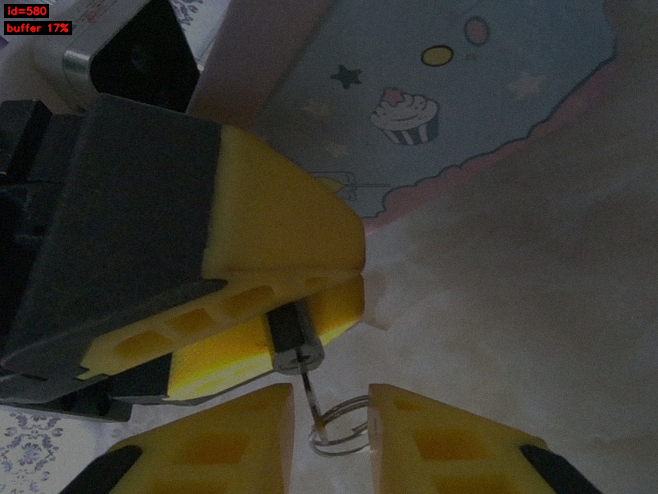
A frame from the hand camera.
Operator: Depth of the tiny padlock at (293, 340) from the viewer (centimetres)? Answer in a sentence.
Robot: The depth is 9.2 cm.
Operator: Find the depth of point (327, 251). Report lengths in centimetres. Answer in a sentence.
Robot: Point (327, 251) sits about 8.7 cm away.
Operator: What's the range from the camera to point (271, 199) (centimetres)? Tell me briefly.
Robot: Maybe 8.1 cm.
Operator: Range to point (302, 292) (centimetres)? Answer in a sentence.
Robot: That's 9.0 cm.
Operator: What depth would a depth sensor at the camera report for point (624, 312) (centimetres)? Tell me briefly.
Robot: 10.2 cm.
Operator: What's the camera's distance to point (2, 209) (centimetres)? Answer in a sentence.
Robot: Its depth is about 8.6 cm.
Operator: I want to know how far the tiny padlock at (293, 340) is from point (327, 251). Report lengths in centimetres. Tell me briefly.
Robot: Looks like 2.2 cm.
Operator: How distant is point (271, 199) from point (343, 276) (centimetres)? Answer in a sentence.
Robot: That's roughly 2.5 cm.
